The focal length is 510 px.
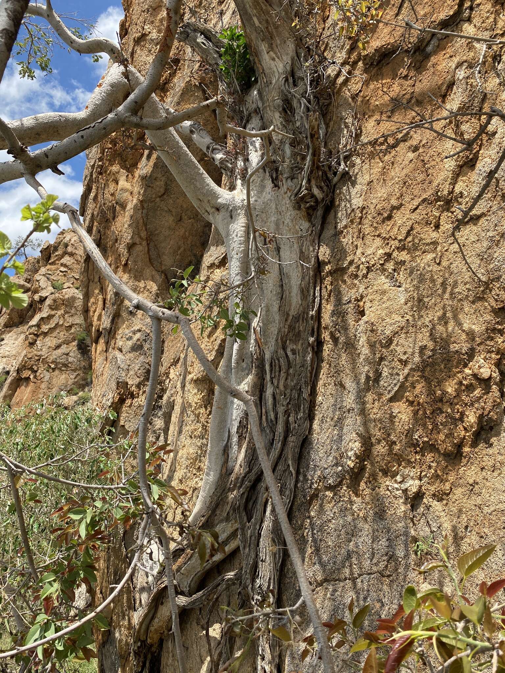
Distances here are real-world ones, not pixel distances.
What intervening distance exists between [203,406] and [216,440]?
68 cm

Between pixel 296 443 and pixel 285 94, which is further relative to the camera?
pixel 285 94

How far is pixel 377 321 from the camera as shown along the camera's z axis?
2.99m

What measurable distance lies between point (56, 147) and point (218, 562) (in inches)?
107

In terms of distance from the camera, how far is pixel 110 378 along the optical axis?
21.1 ft

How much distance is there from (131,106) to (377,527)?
249 cm

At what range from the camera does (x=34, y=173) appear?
2506 mm

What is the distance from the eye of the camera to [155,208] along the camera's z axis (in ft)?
20.9

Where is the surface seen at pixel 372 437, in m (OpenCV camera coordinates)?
(0.67, 0.56, 2.86)

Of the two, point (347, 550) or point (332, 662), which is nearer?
point (332, 662)

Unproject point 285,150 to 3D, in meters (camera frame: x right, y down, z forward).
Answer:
(0.24, -1.36, 3.75)

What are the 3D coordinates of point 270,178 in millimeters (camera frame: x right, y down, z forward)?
(139, -1203, 3904)

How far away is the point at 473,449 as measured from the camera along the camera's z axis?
7.98 feet

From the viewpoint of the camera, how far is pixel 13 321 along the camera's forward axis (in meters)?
15.2

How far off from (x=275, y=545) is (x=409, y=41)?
319 centimetres

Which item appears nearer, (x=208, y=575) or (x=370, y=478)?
(x=370, y=478)

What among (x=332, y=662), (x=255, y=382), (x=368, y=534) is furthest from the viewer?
(x=255, y=382)

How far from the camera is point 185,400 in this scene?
178 inches

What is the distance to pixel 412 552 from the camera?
8.38ft

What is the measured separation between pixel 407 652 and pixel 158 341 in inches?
54.3

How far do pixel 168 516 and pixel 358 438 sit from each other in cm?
207

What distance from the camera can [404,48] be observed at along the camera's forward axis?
324 centimetres

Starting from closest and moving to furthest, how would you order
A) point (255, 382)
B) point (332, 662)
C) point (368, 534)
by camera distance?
point (332, 662) → point (368, 534) → point (255, 382)
